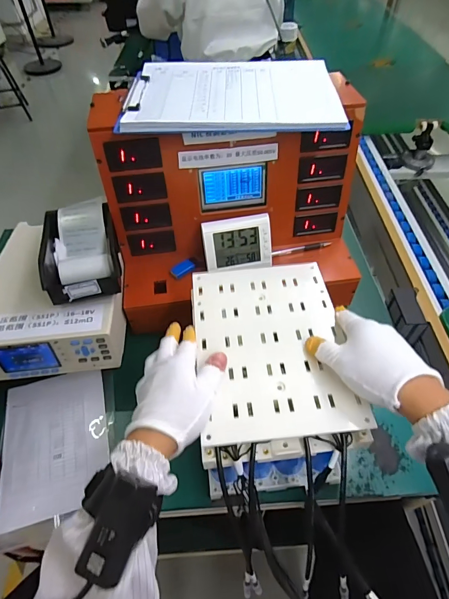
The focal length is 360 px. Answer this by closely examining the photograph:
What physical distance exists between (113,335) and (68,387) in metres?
0.144

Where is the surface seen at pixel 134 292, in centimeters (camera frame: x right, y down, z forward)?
(-15.0, -1.3, 60.5)

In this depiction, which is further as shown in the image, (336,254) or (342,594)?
(336,254)

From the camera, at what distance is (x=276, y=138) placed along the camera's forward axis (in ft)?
1.775

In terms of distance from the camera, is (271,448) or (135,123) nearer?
(271,448)

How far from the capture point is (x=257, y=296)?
1.551 ft

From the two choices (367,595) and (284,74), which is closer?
(367,595)

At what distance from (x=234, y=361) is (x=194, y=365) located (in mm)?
50

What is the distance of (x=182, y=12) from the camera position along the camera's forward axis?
3.707 feet

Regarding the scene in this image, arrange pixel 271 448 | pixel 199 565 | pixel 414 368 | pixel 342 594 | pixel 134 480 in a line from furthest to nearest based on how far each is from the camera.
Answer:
pixel 199 565
pixel 342 594
pixel 271 448
pixel 414 368
pixel 134 480

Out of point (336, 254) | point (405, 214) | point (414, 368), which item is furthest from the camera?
point (405, 214)

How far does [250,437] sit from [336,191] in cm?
43.6

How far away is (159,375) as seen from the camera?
0.371 metres

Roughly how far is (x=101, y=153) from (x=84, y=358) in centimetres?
29.8

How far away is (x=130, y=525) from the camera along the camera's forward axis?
0.257m

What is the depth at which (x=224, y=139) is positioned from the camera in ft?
1.738

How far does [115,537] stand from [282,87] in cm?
58.9

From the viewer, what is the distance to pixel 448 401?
309 mm

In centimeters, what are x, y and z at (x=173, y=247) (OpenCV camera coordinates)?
(-9.0, -9.1, 63.4)

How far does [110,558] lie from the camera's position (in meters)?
0.251

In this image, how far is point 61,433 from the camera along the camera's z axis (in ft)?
1.762

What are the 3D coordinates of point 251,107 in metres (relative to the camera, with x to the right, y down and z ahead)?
(0.038, -0.269, 0.506)

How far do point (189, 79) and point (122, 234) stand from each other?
268 mm
